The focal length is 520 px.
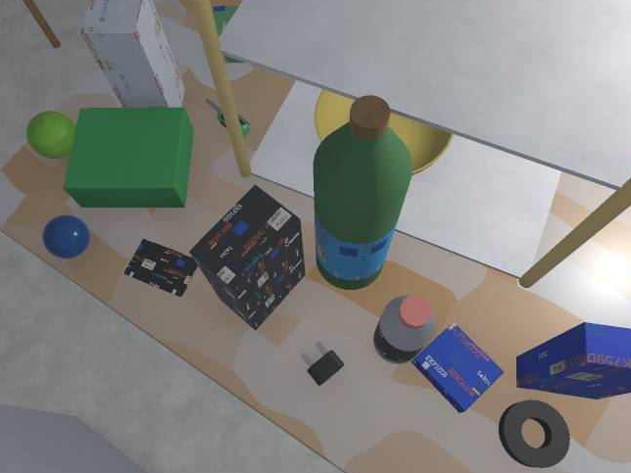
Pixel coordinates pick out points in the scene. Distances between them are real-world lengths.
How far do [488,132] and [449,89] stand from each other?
0.055m

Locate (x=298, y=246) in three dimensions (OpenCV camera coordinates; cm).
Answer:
(-1.9, 1.1, 56.6)

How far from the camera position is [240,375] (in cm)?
62.4

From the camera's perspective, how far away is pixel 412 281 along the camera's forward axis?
667mm

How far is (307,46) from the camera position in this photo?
1.661 ft

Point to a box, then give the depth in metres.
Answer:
(131, 47), 0.608 metres

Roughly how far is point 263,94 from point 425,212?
11.81 inches

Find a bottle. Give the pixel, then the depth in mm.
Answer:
[359,195], 440 mm

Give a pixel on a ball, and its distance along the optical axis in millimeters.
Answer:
(66,236), 640 millimeters

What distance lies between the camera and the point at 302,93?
77.6 centimetres

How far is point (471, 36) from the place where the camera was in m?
0.507

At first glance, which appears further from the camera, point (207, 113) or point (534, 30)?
point (207, 113)

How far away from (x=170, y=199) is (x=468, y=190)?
1.301 feet

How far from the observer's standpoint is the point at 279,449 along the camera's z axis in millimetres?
1345

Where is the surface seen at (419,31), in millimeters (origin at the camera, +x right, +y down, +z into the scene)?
(100, -197, 511)

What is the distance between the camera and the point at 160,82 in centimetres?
67.4

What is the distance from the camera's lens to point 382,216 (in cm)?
47.1

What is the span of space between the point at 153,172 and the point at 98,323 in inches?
38.15
